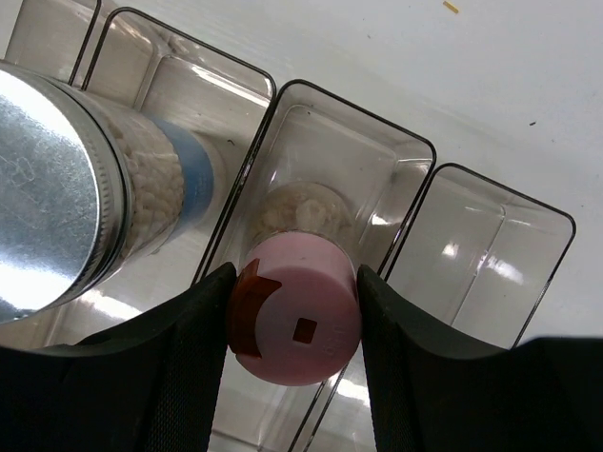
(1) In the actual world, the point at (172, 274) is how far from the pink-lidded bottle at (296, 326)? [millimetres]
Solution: 149 mm.
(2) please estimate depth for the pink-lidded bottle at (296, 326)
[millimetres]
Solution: 112 mm.
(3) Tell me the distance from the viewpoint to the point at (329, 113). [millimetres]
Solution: 223 mm.
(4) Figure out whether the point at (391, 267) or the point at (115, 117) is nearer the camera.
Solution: The point at (115, 117).
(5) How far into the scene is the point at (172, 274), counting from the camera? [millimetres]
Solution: 238 mm.
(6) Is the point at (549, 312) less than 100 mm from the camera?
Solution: No.
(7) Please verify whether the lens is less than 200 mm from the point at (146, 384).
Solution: Yes.
